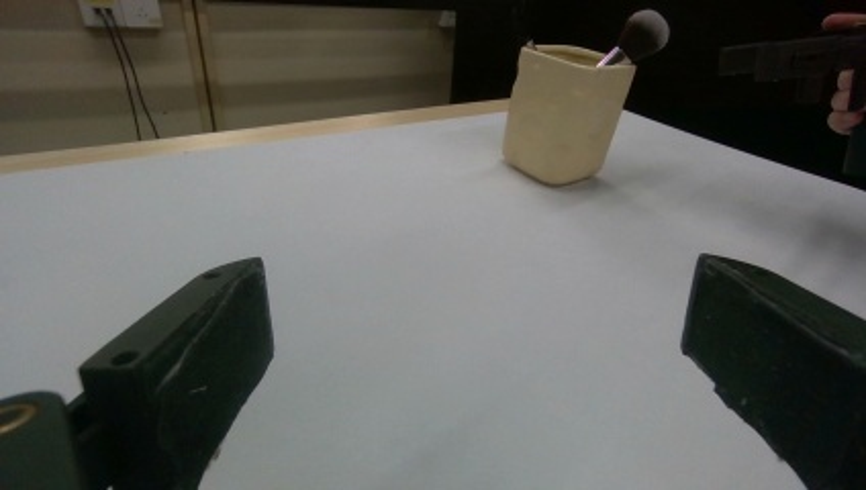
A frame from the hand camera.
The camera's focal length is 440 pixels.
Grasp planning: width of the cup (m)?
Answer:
~0.095m
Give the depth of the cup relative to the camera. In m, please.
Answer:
~0.363m
